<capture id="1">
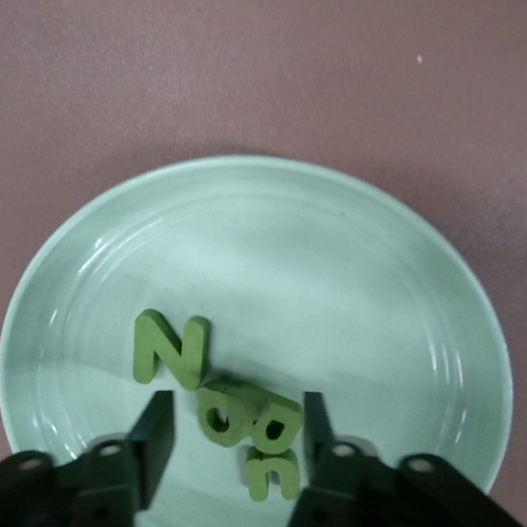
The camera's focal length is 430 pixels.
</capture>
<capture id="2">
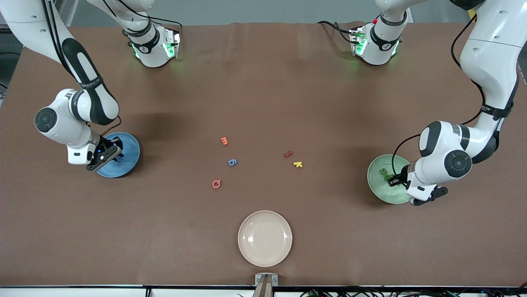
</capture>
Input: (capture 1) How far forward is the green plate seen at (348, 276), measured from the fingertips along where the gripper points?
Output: roughly 1.0 cm
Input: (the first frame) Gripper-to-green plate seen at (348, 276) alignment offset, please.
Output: 4.4 cm to the right and 5.8 cm up
